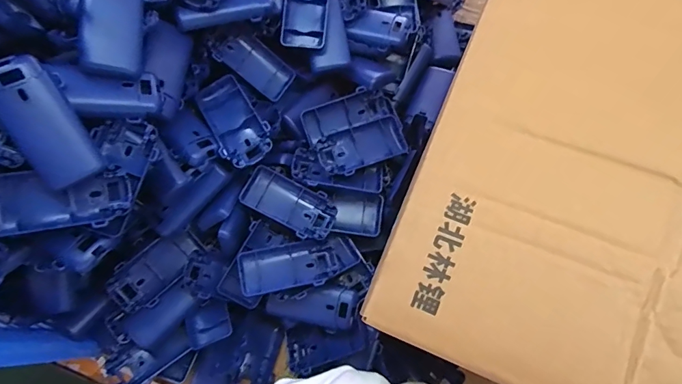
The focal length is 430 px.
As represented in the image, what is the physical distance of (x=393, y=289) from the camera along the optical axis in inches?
10.91

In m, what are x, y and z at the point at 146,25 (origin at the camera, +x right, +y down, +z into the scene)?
(-0.162, -0.138, 0.356)

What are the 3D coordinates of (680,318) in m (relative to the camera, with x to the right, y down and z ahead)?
(0.201, 0.075, 0.252)

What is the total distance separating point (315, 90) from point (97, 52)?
0.751 feet

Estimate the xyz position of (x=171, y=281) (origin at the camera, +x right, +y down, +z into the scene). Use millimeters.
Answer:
(-174, 92, 438)

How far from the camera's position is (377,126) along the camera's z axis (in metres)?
0.468

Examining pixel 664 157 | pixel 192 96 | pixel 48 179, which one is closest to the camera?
pixel 664 157

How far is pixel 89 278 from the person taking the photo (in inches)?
16.60

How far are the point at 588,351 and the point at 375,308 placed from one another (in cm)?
12.9

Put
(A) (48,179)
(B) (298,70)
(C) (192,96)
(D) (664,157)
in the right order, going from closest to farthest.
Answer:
(D) (664,157) → (A) (48,179) → (C) (192,96) → (B) (298,70)

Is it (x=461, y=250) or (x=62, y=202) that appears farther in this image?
(x=62, y=202)

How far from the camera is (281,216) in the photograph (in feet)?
1.443

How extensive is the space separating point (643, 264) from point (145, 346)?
431 mm

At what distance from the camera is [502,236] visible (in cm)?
27.8

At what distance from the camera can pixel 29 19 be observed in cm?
33.6

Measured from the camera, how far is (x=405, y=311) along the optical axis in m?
0.274

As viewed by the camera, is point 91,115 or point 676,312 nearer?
point 676,312

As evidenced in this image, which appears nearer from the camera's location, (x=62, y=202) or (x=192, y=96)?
(x=62, y=202)

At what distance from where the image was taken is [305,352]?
0.465m

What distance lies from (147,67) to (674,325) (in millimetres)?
439

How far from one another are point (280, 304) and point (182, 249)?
12.0cm

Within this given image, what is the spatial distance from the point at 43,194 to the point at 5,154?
0.128 feet

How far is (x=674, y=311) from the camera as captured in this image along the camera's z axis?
0.832ft
